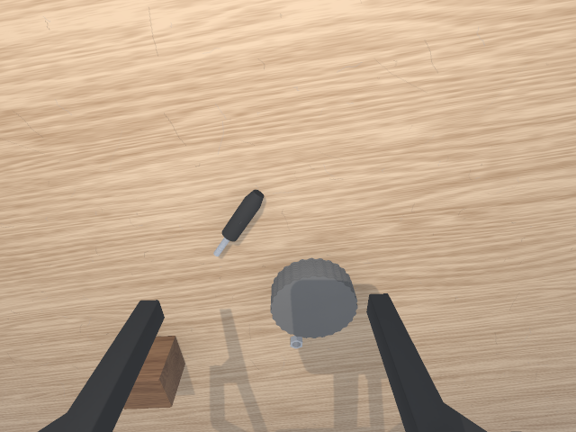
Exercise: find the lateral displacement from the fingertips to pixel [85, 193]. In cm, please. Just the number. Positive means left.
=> 11
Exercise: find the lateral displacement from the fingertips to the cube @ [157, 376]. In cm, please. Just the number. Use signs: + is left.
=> 8
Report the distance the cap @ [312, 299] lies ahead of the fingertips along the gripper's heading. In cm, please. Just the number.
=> 6
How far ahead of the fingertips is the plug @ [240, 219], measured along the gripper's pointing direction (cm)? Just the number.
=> 6
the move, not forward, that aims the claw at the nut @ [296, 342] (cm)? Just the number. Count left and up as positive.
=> -2, -12
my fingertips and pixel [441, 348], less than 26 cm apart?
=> Yes
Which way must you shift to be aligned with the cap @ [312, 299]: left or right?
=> right
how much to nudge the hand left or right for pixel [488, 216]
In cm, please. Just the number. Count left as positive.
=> -14
